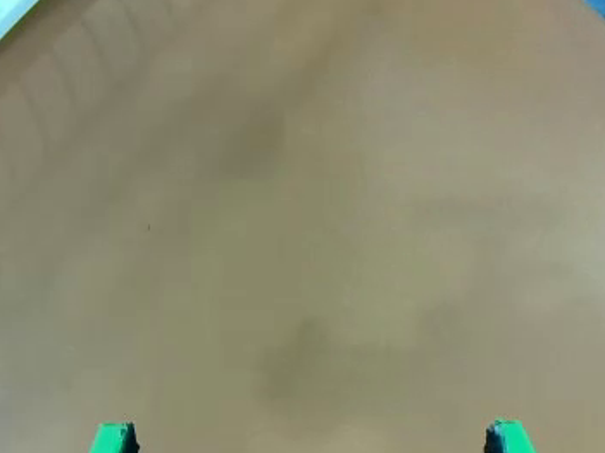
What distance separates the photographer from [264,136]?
0.317m

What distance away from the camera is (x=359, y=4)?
1.112ft

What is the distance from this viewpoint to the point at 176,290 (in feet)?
0.973

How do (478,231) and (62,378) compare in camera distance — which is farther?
(478,231)

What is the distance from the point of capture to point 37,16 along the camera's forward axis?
1.032ft

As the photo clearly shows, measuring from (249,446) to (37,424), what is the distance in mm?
105

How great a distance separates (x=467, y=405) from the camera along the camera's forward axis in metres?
0.303

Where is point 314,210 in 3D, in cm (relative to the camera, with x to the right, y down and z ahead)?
(0.6, -0.8, 31.2)

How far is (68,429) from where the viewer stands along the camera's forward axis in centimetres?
27.7

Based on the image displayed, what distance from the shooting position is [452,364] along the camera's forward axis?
1.003 ft

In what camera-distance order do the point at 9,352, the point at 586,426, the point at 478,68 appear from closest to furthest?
the point at 9,352 → the point at 586,426 → the point at 478,68

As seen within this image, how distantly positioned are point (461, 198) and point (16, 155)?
23.3 centimetres

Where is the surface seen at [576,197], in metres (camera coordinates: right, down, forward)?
(0.155, -0.019, 0.333)

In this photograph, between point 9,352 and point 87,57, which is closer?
point 9,352

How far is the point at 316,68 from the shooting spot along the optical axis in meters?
0.328

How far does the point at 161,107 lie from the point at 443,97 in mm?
151

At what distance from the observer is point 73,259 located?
11.53 inches

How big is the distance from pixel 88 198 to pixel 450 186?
18.6cm

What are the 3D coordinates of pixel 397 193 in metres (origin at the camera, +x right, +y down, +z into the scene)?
(0.049, -0.017, 0.320)

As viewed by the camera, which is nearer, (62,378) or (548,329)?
(62,378)

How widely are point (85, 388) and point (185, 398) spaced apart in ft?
0.162

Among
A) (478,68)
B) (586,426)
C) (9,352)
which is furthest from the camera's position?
(478,68)

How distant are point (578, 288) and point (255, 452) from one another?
0.194 meters
